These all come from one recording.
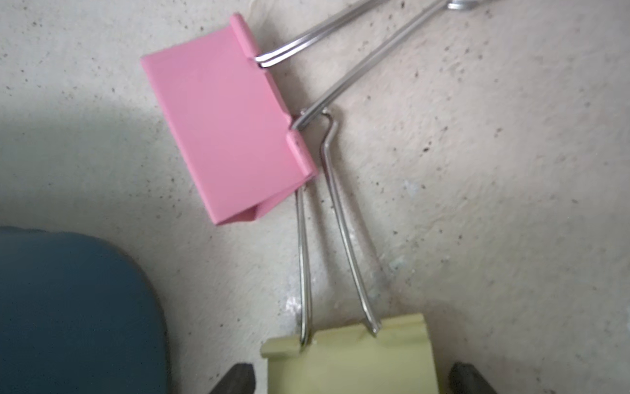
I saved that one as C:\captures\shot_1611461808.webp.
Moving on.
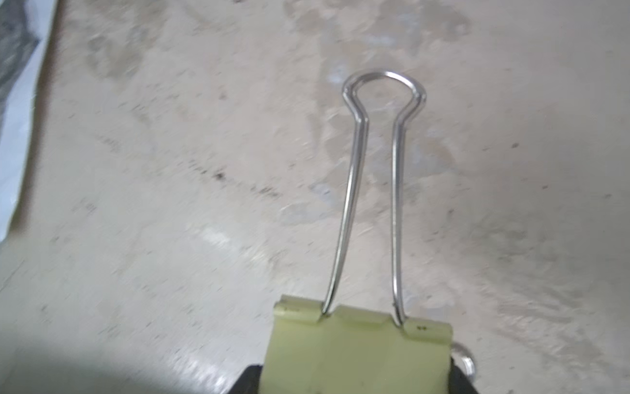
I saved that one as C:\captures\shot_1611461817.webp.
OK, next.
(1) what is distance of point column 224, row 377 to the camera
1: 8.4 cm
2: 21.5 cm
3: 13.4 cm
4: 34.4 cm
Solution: 2
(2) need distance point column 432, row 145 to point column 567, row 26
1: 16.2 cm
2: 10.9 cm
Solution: 2
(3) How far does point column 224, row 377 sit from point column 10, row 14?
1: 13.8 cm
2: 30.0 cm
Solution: 2
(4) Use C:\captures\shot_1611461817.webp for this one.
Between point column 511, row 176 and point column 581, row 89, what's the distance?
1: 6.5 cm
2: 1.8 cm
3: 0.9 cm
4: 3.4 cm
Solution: 1
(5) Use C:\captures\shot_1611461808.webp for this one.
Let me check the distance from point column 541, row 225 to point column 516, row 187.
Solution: 1.2 cm
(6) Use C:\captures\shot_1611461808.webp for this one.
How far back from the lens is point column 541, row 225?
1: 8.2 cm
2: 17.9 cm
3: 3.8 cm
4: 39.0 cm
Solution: 1
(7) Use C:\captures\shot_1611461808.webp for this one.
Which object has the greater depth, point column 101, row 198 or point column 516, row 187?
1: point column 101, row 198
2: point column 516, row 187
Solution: 1
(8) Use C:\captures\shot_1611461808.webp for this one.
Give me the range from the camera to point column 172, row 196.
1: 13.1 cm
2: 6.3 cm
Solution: 1
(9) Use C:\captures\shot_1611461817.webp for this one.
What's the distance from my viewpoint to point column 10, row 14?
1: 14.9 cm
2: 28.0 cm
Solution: 2
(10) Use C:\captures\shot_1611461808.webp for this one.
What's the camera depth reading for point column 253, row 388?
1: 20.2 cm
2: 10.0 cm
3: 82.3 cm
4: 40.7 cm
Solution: 2
